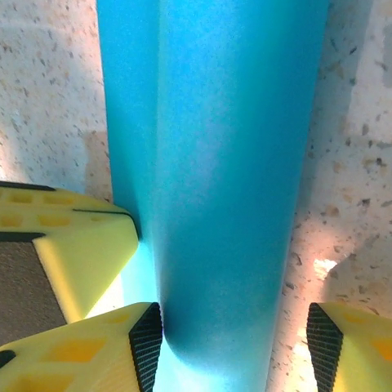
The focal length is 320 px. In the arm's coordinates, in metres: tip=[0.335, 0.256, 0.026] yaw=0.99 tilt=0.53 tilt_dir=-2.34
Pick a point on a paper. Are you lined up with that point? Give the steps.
Paper: pixel (220, 163)
Spot straight below the gripper: (234, 318)
Error right in the picture ~ 0.001 m
Error up in the picture ~ 0.047 m
Picture right, in the arm's axes = (cos(yaw), sin(yaw)) = (cos(0.99), sin(0.99)) = (0.549, 0.836)
Picture up, in the arm's axes = (-sin(yaw), cos(yaw)) = (-0.836, 0.549)
Move = error right * picture right + error up * picture up = 0.001 * (0.549, 0.836) + 0.047 * (-0.836, 0.549) = (-0.039, 0.027) m
Target = tip + move = (0.335, 0.256) + (-0.039, 0.027) = (0.296, 0.283) m
Distance to move = sqrt((-0.039)**2 + 0.027**2) = 0.047 m
Lined up (within 0.02 m)? 0.047 >= 0.02, so no
